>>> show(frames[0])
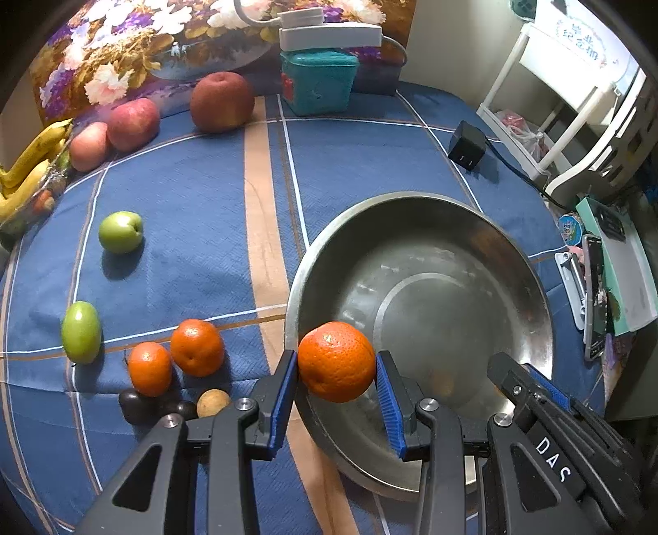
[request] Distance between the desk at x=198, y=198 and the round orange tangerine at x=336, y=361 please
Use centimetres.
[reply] Approximately 18.7 cm
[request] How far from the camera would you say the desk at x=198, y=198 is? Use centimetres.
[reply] Approximately 19.0 cm
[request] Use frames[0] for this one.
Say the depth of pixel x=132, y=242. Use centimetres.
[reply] Approximately 15.4 cm
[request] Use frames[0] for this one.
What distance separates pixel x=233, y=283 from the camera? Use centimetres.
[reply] Approximately 17.0 cm
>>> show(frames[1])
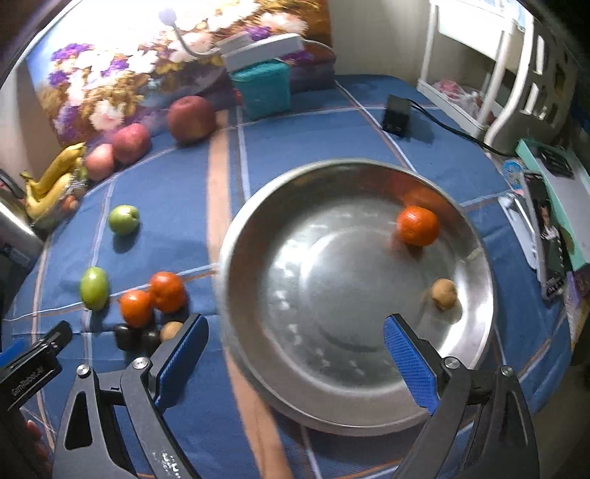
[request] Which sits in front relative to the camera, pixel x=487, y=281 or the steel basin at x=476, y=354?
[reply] The steel basin at x=476, y=354
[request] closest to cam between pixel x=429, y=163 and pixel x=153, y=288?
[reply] Pixel x=153, y=288
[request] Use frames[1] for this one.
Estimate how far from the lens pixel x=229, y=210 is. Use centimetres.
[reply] Approximately 22.2 cm
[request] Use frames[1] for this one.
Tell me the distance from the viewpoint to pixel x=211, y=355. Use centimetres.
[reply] Approximately 16.4 cm
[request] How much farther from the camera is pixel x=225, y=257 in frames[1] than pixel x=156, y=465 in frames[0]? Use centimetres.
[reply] 12.0 cm
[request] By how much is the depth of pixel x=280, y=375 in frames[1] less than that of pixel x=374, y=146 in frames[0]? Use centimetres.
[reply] 10.2 cm
